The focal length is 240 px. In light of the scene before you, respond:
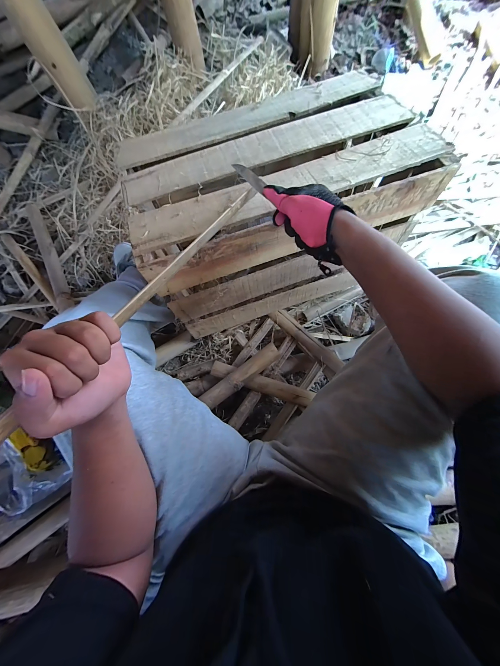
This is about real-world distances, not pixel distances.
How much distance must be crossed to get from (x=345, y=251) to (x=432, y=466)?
308mm

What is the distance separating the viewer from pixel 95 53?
1.030m

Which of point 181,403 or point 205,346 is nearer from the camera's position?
point 181,403

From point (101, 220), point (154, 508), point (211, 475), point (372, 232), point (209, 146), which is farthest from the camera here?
point (101, 220)

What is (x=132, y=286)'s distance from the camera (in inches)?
24.13

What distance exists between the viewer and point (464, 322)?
24.5 cm

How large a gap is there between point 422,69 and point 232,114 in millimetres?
1153

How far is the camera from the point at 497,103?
94.2cm

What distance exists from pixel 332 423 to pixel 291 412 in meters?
0.270

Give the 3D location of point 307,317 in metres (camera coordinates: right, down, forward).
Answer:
(0.184, -0.049, 0.750)

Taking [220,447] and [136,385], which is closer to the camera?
[136,385]

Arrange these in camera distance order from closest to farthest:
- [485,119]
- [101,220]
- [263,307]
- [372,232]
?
[372,232]
[263,307]
[101,220]
[485,119]

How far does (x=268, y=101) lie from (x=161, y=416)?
2.233 feet

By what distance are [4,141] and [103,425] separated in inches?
62.27

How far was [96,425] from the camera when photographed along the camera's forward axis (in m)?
0.253

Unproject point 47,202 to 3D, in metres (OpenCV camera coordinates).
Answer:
(-0.794, -0.512, 0.924)

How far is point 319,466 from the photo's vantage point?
367mm

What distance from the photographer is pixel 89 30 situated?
3.208 ft

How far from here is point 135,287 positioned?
2.023 ft

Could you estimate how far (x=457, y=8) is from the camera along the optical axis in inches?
41.66

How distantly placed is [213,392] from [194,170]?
1.596 feet

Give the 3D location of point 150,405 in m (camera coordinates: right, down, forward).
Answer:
(-0.149, 0.108, 0.352)

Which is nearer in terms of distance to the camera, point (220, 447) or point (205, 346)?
point (220, 447)
